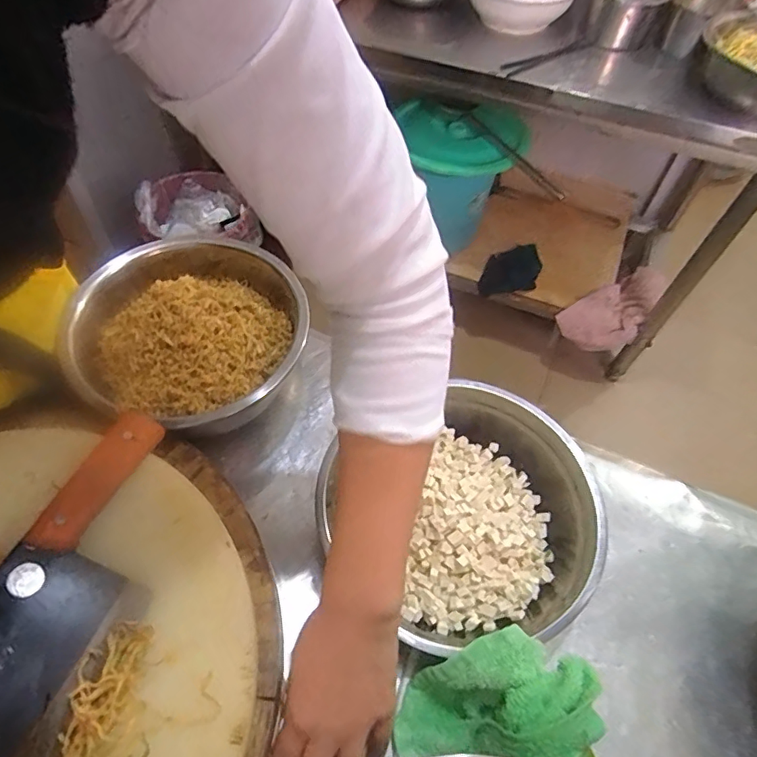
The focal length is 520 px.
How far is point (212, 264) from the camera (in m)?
0.502
